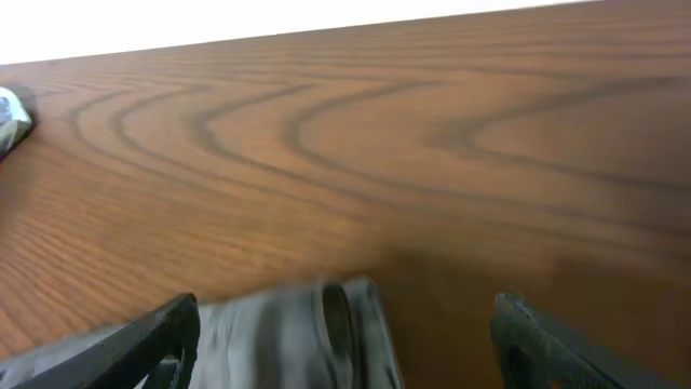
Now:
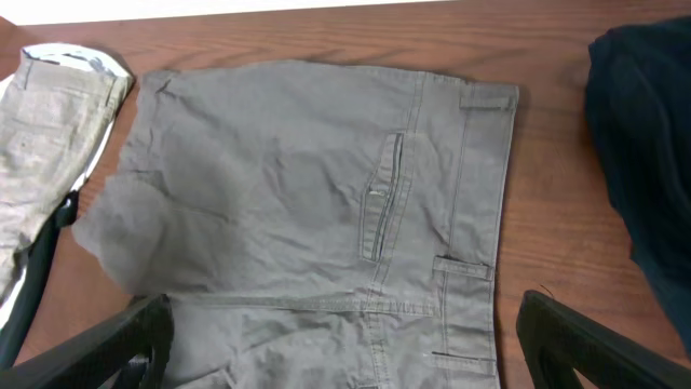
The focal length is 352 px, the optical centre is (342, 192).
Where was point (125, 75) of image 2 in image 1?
[21, 118]
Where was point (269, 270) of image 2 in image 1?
out of view
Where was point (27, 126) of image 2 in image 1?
out of view
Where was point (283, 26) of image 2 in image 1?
[236, 57]
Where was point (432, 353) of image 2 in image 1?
out of view
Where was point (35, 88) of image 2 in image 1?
out of view
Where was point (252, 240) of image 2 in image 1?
out of view
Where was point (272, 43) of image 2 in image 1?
[215, 79]
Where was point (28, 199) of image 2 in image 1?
out of view
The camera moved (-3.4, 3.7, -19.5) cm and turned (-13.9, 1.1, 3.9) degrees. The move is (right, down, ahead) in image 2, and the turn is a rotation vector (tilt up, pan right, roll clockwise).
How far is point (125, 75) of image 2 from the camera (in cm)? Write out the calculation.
Match in image 1: (21, 118)
Lens distortion: small
Without the rotation = (21, 118) rotated by (13.9, -1.1, -3.9) degrees = (-26, 45)
Shift in x = -26 - 125 = -151 px
Pixels from centre = -26 - 342 = -368 px
Depth = (focal length * move right - pixels from centre * move ahead) / shift = (352 * (-3.4) - (-368) * (-19.5)) / (-151) = (-1196.8 - 7176) / (-151) = -8372.8 / (-151) = 55.4 cm
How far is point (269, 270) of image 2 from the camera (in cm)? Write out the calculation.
Match in image 1: out of view, so can't triangulate
Depth ~ 38.0 cm
